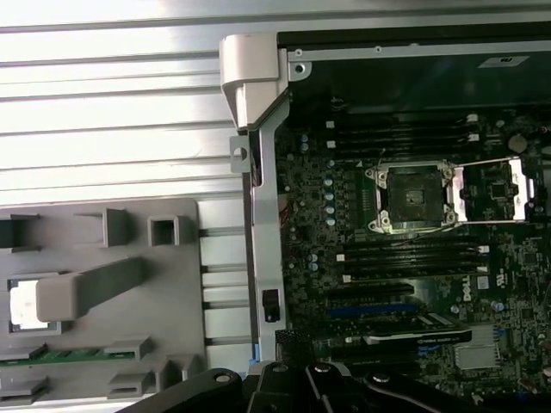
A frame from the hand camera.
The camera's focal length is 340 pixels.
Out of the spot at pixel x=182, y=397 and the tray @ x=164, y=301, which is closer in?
The spot at pixel x=182, y=397
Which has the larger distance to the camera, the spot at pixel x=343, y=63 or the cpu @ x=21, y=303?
The cpu @ x=21, y=303
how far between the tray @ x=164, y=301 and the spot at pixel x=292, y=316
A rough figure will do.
138 mm
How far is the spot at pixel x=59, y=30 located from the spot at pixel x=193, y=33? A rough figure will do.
150 mm
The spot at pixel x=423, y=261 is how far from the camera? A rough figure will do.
355 mm
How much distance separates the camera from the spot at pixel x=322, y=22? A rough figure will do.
386 mm
